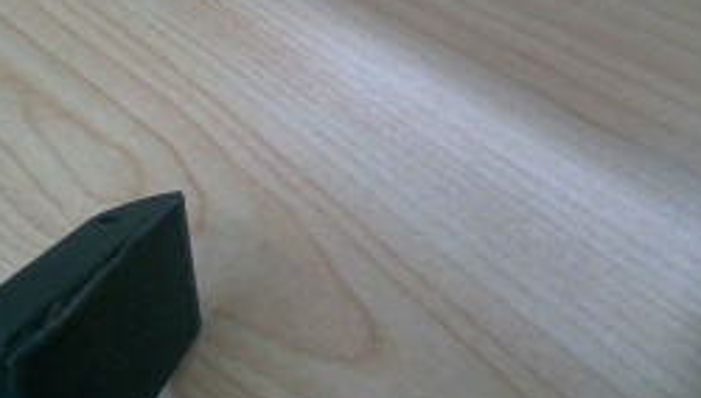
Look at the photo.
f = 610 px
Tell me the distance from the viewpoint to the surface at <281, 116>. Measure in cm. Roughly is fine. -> 15
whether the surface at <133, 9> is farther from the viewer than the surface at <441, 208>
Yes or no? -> Yes
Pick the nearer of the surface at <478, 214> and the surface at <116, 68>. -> surface at <478, 214>
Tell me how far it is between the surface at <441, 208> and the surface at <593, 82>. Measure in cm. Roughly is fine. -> 5
